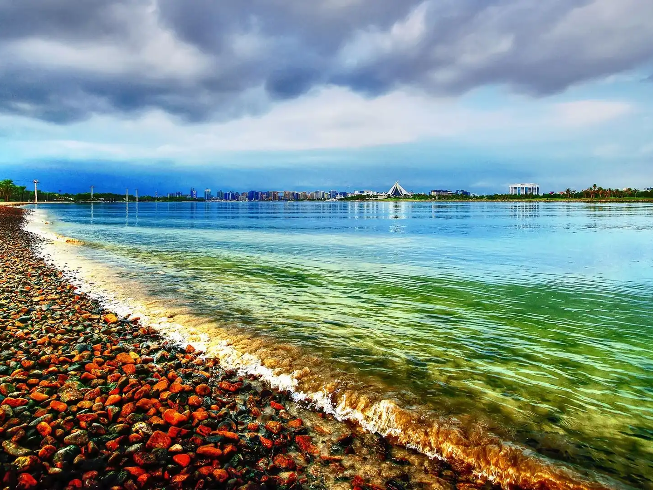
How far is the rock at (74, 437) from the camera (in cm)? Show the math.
Opposite edges: (63, 439), (88, 439)
Actual size ≈ 34.1 cm
Size in the image = 88 − 63 = 25 px
Focal length ≈ 410 px
Distance = focal length × actual size / size in the image = 410 × 34.1 / 25 = 559.2 cm
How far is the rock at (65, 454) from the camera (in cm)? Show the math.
Opposite edges: (53, 461), (80, 449)
Actual size ≈ 37.6 cm
Size in the image = √((80 − 53)² + (461 − 449)²) = 30 px
Distance = focal length × actual size / size in the image = 410 × 37.6 / 30 = 513.9 cm
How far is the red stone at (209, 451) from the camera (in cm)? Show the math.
Opposite edges: (197, 448), (222, 453)
Actual size ≈ 35.2 cm
Size in the image = √((222 − 197)² + (453 − 448)²) = 25 px
Distance = focal length × actual size / size in the image = 410 × 35.2 / 25 = 577.3 cm
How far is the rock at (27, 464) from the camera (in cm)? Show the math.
Opposite edges: (12, 464), (39, 460)
Actual size ≈ 33.2 cm
Size in the image = √((39 − 12)² + (464 − 460)²) = 27 px
Distance = focal length × actual size / size in the image = 410 × 33.2 / 27 = 504.1 cm
